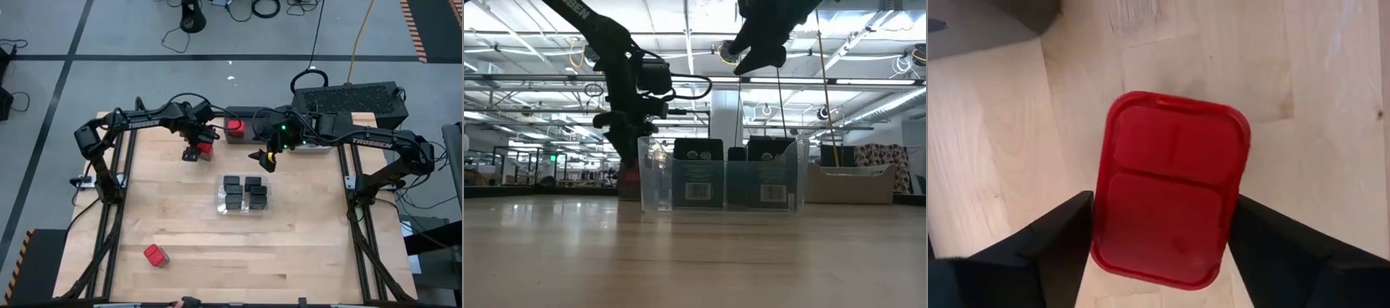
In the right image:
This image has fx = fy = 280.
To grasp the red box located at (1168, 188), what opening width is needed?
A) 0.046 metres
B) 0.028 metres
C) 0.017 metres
A
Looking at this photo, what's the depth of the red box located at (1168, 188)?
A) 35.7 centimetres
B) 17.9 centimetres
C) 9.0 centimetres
C
